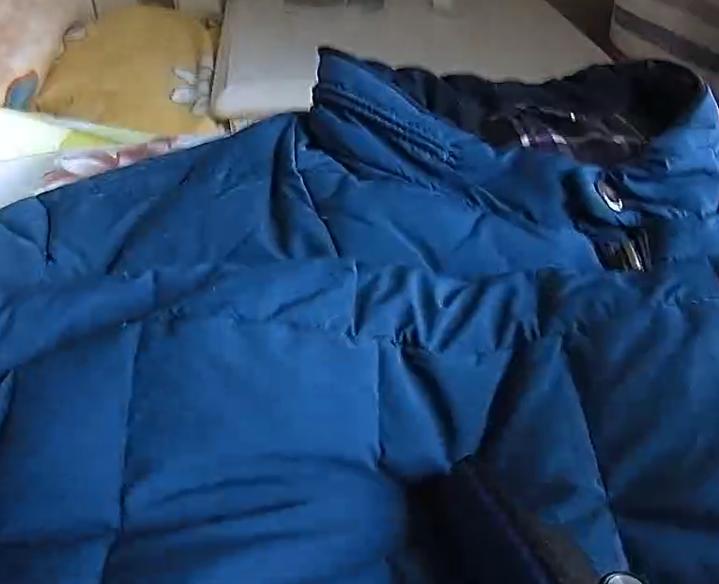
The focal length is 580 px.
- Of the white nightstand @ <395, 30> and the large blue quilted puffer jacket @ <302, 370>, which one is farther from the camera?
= white nightstand
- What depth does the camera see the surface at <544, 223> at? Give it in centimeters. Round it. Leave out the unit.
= 19
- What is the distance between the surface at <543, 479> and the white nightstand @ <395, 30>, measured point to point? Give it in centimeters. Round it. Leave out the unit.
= 70
